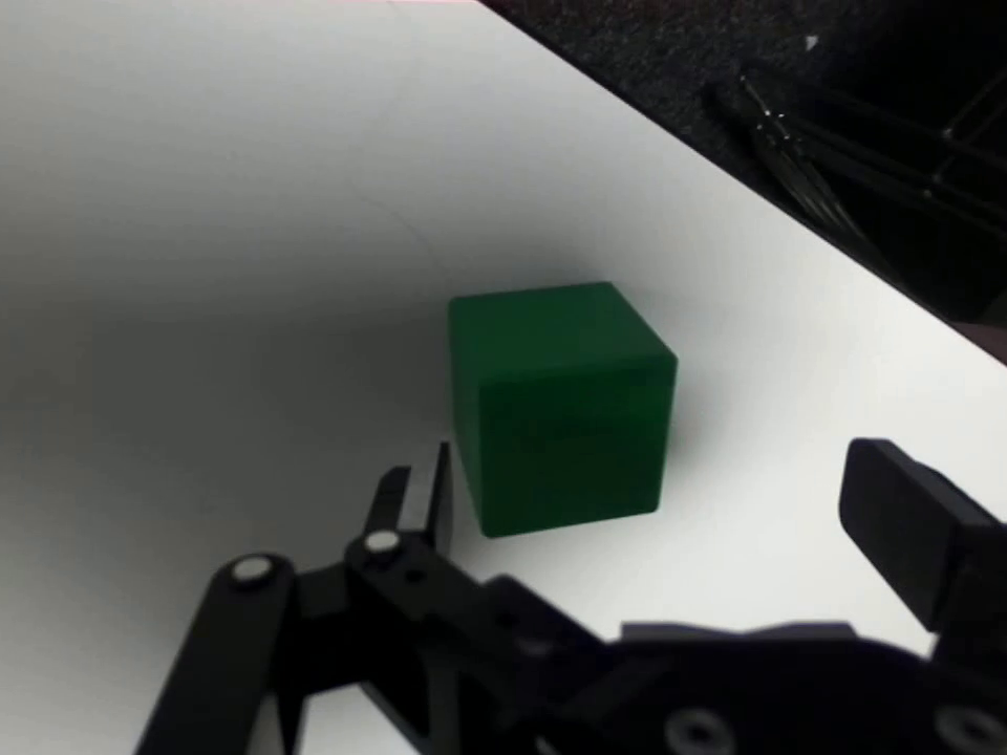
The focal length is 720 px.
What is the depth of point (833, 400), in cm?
26.4
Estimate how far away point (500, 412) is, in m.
0.172
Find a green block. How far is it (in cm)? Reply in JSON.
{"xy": [572, 419], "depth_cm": 17.7}
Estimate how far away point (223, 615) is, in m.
0.098
